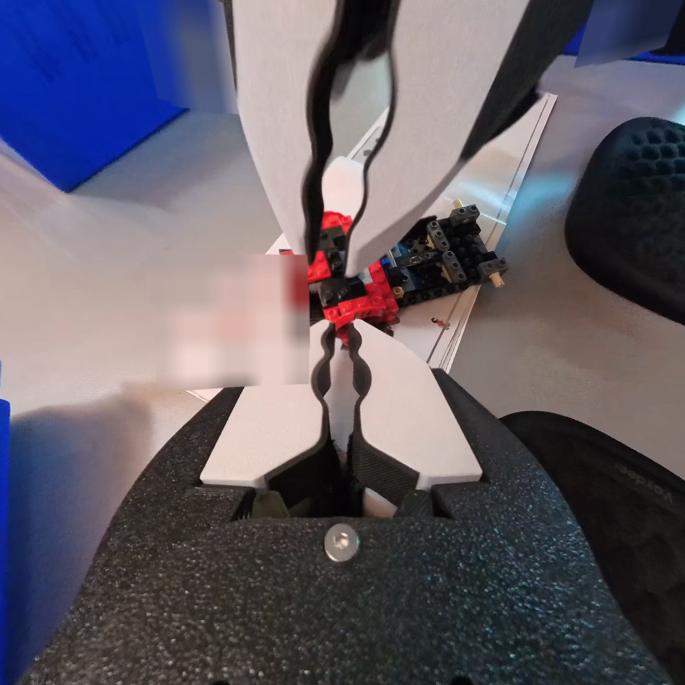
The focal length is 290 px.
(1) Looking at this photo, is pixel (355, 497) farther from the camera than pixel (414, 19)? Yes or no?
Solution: Yes
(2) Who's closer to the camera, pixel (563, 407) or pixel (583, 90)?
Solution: Pixel (563, 407)
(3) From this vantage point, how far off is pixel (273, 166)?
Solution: 8.8 centimeters
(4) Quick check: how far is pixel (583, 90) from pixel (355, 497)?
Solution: 41.1 centimeters
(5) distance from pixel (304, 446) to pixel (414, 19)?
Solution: 10.0 centimeters
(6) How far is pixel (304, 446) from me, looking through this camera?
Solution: 7.1 centimeters
